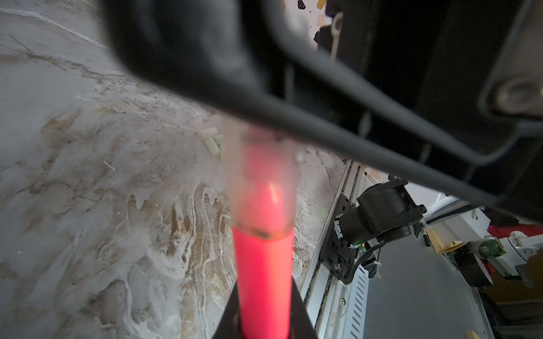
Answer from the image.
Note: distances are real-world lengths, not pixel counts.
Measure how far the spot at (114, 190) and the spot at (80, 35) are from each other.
Somewhere around 11.7 inches.
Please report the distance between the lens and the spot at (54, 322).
Depth: 6.4 inches.
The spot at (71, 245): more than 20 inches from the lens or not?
nope
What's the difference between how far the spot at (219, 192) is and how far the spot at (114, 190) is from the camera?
That's about 3.0 inches.
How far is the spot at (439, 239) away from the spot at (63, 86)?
Roughly 38.5 inches in a straight line.
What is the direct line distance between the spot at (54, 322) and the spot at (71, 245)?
2.4 inches
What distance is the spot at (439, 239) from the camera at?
Looks like 24.7 inches.
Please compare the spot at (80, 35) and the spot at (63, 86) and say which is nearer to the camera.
The closer one is the spot at (63, 86).
